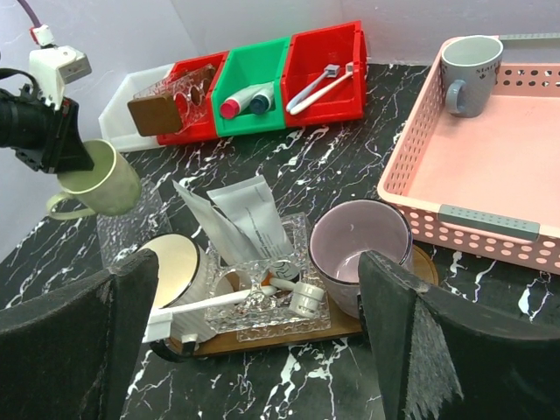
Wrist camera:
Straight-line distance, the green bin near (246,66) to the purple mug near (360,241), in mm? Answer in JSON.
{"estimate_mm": 468}
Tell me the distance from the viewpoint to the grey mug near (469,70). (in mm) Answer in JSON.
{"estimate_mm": 457}
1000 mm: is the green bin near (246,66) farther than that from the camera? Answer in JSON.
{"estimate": false}
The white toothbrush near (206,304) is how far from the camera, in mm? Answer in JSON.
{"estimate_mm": 327}
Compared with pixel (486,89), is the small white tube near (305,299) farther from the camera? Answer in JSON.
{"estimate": false}
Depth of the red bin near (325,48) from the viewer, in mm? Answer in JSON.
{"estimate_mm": 661}
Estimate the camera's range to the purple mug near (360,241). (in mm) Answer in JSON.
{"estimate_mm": 386}
